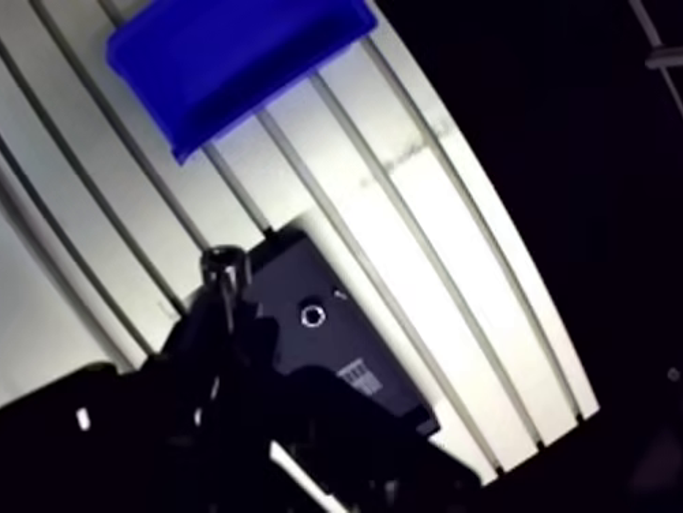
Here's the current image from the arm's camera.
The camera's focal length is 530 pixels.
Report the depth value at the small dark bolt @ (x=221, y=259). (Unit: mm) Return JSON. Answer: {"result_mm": 162}
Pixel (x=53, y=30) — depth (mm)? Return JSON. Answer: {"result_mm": 367}
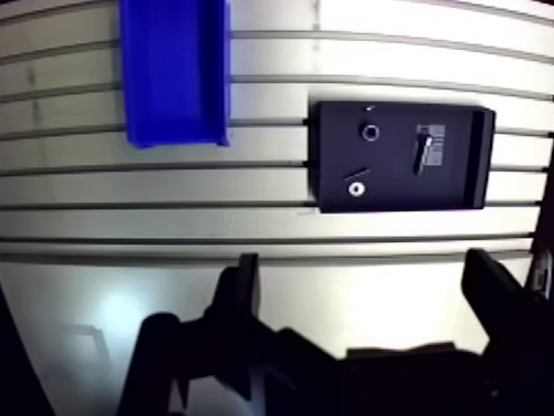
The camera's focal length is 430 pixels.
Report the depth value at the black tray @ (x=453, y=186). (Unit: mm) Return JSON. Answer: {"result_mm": 499}
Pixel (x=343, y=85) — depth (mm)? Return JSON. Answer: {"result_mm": 460}
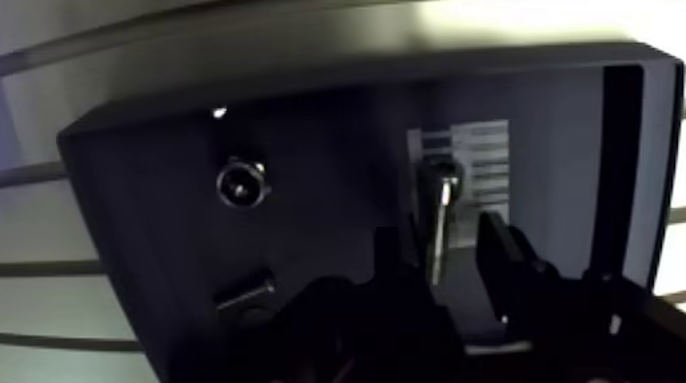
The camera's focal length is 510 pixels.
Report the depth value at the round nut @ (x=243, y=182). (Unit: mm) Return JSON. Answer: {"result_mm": 179}
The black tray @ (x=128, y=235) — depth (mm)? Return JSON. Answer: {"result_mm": 187}
